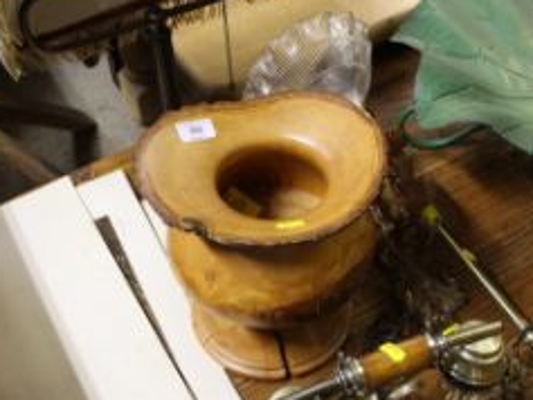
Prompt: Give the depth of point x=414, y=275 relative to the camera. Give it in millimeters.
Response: About 1346 millimeters

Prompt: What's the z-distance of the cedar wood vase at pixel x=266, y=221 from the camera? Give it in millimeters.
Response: About 1192 millimeters

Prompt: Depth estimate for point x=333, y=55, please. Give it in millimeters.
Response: About 1559 millimeters

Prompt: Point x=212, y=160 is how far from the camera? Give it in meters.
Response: About 1.240 meters

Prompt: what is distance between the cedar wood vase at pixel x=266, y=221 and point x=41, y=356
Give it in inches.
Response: About 11.3 inches

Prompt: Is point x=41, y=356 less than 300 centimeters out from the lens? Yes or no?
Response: Yes

